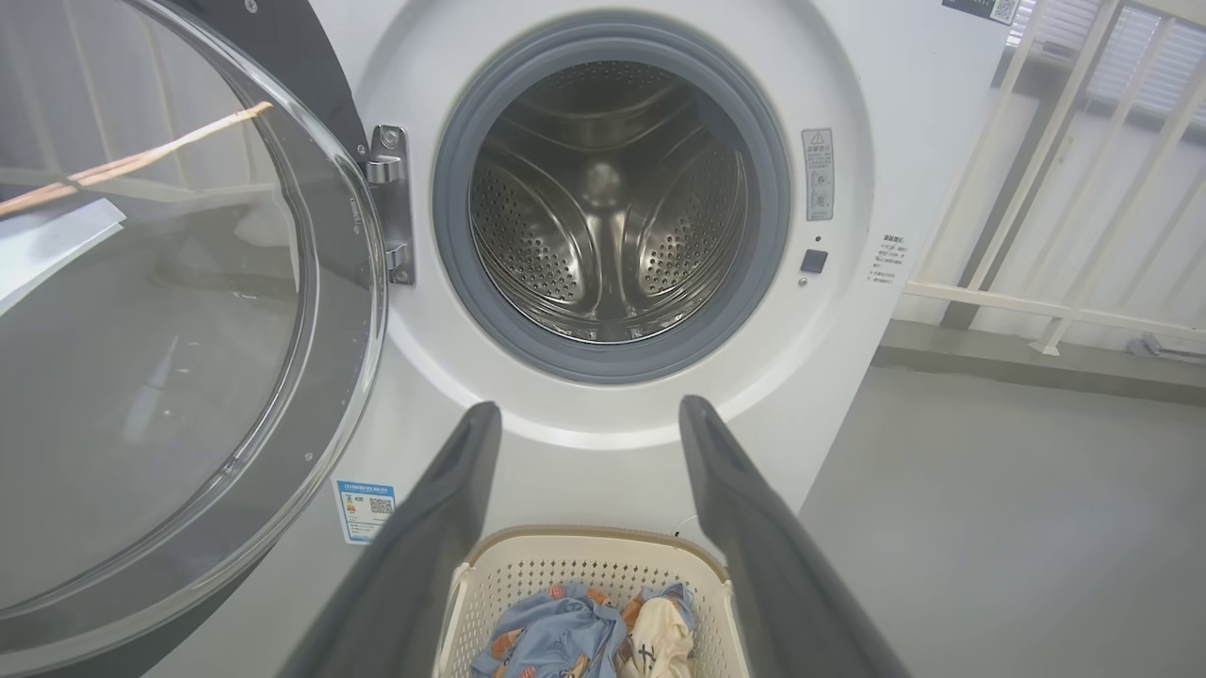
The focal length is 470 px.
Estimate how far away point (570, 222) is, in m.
0.760
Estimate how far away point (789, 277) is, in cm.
46.6
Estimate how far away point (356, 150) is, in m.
0.343
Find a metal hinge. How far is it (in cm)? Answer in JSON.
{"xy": [387, 175], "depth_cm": 38.5}
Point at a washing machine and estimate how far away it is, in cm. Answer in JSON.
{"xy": [333, 213], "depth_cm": 26.9}
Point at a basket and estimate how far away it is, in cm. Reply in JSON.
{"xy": [525, 558], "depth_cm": 53.4}
